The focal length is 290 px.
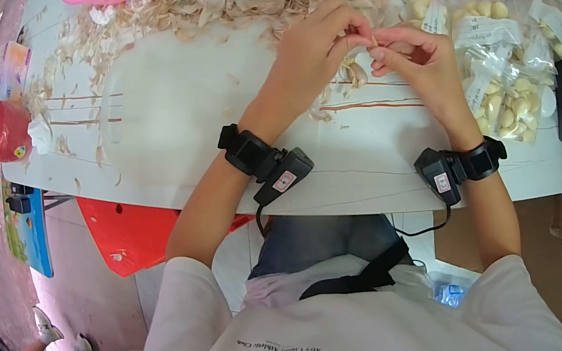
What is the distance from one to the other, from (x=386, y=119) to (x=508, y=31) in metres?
0.206

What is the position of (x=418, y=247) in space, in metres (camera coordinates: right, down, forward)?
(0.540, 0.305, 1.044)

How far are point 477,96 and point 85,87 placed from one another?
565 mm

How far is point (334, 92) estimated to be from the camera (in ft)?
1.071

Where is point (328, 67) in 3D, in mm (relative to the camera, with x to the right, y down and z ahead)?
(41, -97, 244)

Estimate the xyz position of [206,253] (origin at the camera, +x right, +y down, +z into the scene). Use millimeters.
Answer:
(-91, 94, 329)

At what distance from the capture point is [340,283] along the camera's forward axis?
38.6 centimetres

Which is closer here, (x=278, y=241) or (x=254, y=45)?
(x=254, y=45)

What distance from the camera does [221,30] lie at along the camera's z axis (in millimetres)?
330

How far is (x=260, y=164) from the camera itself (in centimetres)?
29.1

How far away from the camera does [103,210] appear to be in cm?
63.9

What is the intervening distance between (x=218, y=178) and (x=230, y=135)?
0.187 ft

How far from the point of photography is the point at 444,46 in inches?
8.64

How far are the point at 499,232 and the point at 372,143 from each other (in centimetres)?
19.9

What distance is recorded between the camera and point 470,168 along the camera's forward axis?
0.836 ft

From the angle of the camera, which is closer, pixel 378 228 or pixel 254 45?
pixel 254 45

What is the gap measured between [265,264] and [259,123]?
316mm

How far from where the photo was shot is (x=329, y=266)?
1.492 ft

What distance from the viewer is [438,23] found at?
0.896 ft

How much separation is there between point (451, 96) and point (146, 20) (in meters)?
0.409
